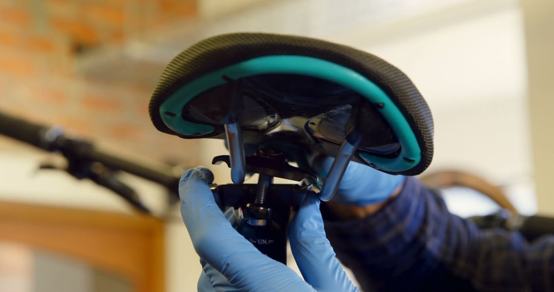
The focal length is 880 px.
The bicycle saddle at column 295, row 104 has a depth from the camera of 46.3 cm.
